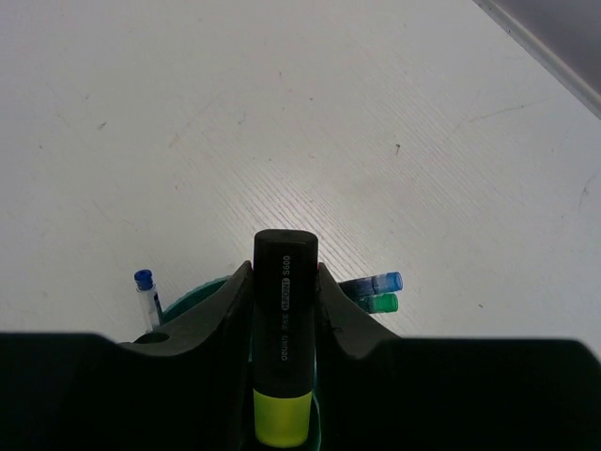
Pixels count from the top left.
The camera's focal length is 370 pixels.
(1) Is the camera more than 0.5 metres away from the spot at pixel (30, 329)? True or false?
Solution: false
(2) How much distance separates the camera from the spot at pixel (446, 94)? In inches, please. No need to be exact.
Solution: 13 inches
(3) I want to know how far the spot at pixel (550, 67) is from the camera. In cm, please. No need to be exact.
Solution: 36 centimetres
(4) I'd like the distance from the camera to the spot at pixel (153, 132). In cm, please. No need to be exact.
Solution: 32 centimetres
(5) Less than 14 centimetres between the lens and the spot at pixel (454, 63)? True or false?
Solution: false
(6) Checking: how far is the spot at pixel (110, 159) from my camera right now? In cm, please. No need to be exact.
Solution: 31 centimetres
